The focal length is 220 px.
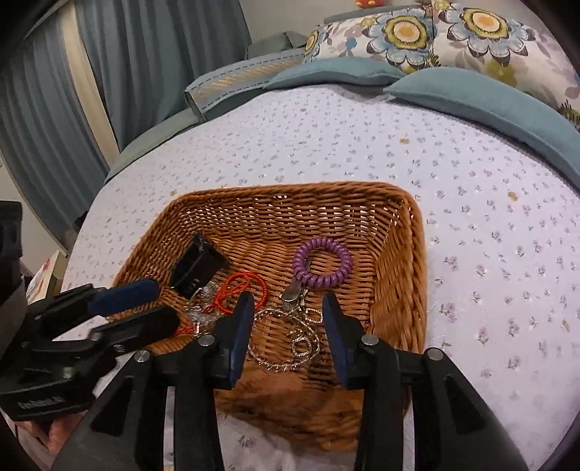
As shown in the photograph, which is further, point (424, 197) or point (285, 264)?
point (424, 197)

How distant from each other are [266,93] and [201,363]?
3.516 feet

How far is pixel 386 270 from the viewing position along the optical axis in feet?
0.519

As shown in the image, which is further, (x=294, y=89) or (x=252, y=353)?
(x=294, y=89)

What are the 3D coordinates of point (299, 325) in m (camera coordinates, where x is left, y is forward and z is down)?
(-0.008, 0.162, 0.064)

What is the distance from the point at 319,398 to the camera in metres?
0.115

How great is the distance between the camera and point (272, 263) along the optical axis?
21.6 cm

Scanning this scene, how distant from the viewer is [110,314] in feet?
0.377

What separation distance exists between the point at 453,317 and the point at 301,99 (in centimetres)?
70.2

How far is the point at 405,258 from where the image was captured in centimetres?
12.8

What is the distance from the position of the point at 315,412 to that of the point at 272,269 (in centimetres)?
13.5

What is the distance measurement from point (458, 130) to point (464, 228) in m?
0.279

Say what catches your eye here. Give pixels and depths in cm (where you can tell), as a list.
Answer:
- black watch (196, 266): 18.2 cm
- red cord bracelet (227, 290)
- brown wicker basket (290, 188): 20.6 cm
- purple coil bracelet (323, 279)

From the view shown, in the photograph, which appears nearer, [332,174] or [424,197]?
[424,197]

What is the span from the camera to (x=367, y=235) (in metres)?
0.194

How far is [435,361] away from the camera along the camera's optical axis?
0.199 feet

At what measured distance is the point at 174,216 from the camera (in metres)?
0.262

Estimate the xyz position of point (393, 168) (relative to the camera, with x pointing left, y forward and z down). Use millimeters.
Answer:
(-164, 308, -114)
